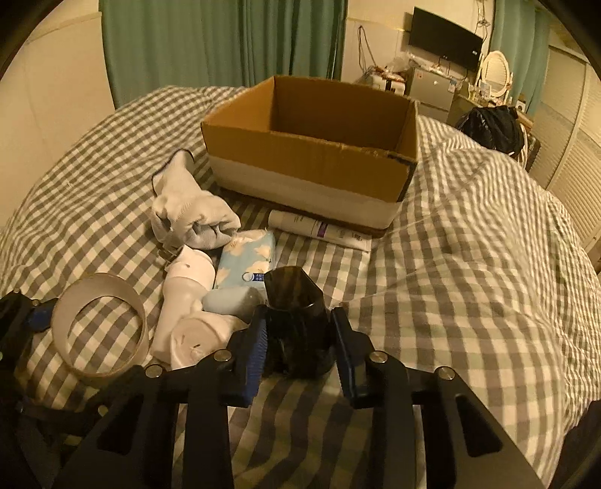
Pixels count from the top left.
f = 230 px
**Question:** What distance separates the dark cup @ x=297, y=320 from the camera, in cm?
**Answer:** 9.6 centimetres

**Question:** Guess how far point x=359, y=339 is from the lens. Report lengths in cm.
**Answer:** 8.6 centimetres

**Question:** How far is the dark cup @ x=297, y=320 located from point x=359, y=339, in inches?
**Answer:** 1.1 inches

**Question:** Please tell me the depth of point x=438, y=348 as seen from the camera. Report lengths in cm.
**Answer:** 9.5 centimetres

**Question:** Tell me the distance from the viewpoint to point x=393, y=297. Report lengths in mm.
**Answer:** 146 millimetres

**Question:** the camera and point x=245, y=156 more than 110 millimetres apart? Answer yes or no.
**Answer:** Yes

